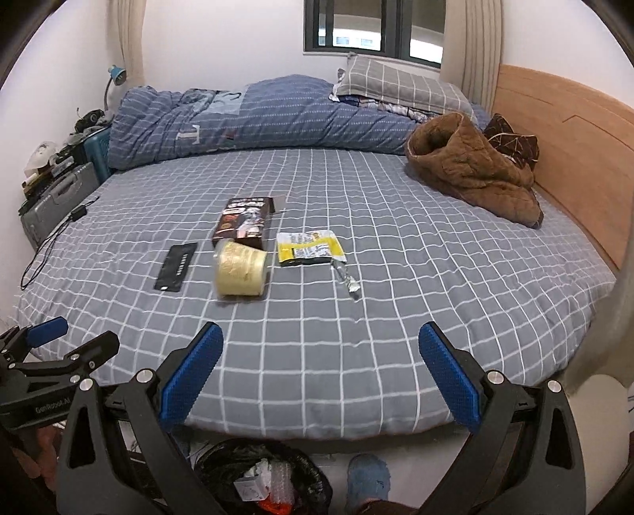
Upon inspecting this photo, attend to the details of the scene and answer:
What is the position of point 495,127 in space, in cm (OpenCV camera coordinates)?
(78.6, -59.7, 78.8)

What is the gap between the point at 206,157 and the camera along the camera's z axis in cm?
90.0

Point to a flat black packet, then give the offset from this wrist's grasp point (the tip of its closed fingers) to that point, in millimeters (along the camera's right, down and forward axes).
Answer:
(176, 266), offset (-271, -21, 267)

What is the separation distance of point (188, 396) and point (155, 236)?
1.710ft

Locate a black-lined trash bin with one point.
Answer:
[266,479]

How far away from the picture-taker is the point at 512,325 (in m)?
0.29

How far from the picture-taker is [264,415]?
0.783 feet

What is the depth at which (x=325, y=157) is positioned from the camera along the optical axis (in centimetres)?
86.1

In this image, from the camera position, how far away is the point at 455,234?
0.48 meters

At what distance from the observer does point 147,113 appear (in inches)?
29.47

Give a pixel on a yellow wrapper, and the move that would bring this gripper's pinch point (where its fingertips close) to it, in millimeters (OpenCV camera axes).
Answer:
(309, 247), offset (-24, -57, 300)

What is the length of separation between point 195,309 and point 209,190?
1.436 feet

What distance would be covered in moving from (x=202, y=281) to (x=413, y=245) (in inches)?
15.51

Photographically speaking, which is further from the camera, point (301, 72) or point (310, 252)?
point (301, 72)

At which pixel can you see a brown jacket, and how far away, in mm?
[472,174], 573 mm

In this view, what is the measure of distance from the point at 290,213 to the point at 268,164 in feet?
1.20

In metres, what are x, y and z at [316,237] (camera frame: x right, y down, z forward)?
(-0.011, -0.040, 0.452)

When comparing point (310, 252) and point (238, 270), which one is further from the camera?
point (310, 252)

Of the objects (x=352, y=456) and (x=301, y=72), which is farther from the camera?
(x=301, y=72)

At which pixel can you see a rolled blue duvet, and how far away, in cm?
[258, 115], 81.7 cm

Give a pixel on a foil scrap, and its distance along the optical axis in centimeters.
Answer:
(349, 281), 37.7 centimeters

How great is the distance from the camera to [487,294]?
0.35 meters

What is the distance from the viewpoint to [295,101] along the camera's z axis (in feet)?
2.69
